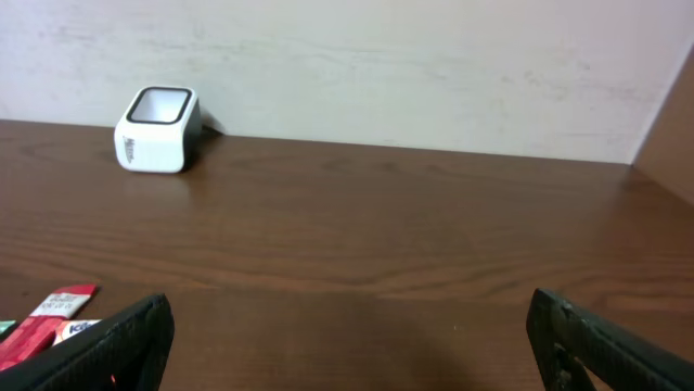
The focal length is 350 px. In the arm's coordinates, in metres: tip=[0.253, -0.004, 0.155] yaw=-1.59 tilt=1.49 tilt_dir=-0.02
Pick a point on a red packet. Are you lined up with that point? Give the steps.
Red packet: at (29, 340)
Where the gripper would land if lowered straight down: below the picture
Offset right in the picture ≈ -0.215 m
Offset up in the picture ≈ 0.096 m
Picture right, in the arm's axes = (cos(yaw), sin(yaw)) = (cos(-1.59), sin(-1.59)) = (-0.019, -1.000)
Picture up, in the arm's axes = (-sin(yaw), cos(yaw)) = (1.000, -0.019)
Move = offset right × picture right + offset up × picture up = -0.215 × (-0.019, -1.000) + 0.096 × (1.000, -0.019) = (0.100, 0.213) m
Target = tip + move = (0.253, -0.004) + (0.100, 0.213) = (0.353, 0.209) m
Distance to move = √(0.100² + 0.213²) = 0.235 m
Lined up (within 0.02 m)? 0.235 ≥ 0.02, so no
